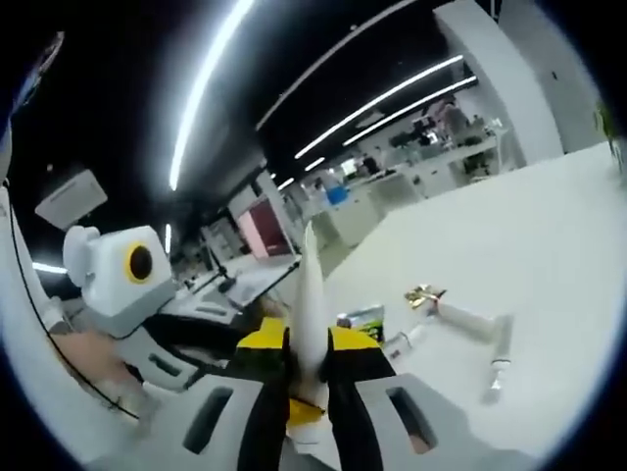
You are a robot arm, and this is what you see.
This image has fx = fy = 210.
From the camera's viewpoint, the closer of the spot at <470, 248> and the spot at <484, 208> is the spot at <470, 248>.
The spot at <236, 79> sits 85.4 inches from the camera.
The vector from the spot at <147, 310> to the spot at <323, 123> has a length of 196.4 inches.
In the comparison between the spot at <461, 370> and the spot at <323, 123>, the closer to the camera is the spot at <461, 370>.
